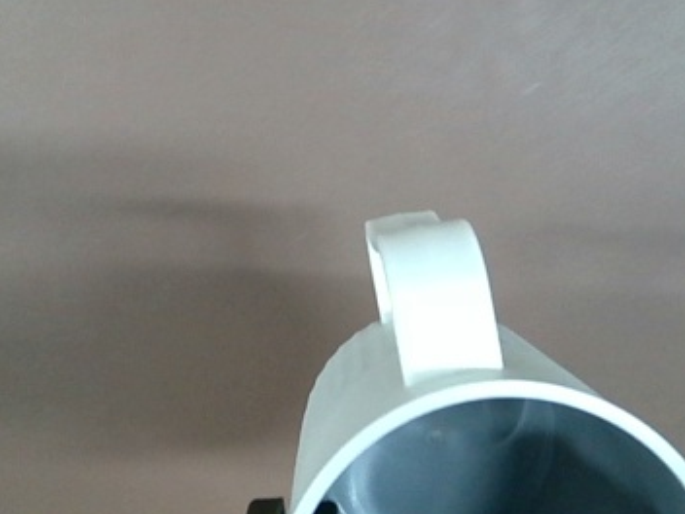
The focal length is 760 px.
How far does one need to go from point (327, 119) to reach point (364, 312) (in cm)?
8.1

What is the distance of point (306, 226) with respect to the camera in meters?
0.31

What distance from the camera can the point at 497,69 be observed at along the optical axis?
30.1 cm

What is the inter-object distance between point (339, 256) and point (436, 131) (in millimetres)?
64

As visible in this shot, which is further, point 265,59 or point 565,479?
point 265,59

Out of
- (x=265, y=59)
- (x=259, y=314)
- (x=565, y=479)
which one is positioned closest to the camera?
(x=565, y=479)

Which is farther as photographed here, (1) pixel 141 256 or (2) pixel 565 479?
(1) pixel 141 256

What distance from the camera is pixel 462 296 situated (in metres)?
0.13

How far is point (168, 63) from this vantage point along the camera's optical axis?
294 mm

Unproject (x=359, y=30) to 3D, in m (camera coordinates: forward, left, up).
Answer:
(0.295, -0.006, 0.089)

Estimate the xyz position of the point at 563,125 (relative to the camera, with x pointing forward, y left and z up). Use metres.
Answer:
(0.307, -0.090, 0.053)

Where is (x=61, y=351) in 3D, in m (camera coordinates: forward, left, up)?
(0.315, 0.118, -0.040)

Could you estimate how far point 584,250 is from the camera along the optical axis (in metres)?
0.32

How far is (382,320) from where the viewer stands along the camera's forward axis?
188mm

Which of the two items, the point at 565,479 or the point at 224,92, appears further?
the point at 224,92

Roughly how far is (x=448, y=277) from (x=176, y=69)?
19.7cm

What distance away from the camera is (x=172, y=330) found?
12.43 inches

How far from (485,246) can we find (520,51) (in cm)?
8.0

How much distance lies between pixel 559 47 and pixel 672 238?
0.309 feet

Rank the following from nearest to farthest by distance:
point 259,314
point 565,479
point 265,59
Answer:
point 565,479 → point 265,59 → point 259,314

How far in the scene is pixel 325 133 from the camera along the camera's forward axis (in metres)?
0.30

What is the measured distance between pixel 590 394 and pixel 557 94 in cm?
20.6

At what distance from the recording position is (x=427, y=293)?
0.13m
